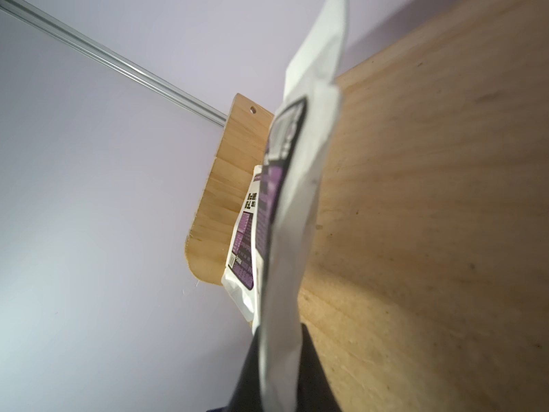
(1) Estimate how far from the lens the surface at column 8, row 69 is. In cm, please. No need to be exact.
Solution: It's roughly 48 cm from the lens.
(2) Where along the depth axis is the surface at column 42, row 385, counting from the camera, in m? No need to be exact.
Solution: The camera is 0.52 m from the surface at column 42, row 385.
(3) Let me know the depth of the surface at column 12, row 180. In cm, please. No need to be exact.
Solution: Somewhere near 49 cm.
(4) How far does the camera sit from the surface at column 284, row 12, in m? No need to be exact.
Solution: Somewhere near 0.35 m.
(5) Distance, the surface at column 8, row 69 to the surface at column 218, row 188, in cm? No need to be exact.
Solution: About 60 cm.
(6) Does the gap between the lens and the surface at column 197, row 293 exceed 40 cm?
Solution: yes
